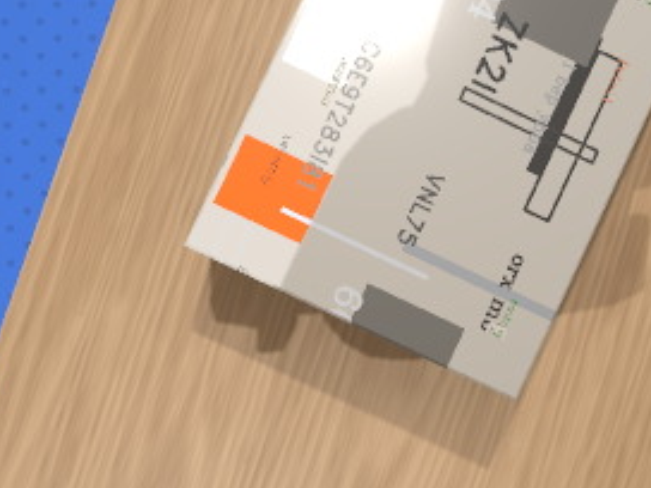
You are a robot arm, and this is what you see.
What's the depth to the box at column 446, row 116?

19.6 cm

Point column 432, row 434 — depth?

22.5 cm

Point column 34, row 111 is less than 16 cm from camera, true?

no

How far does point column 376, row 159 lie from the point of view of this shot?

19.5 cm

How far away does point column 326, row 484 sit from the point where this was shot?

22.4 cm

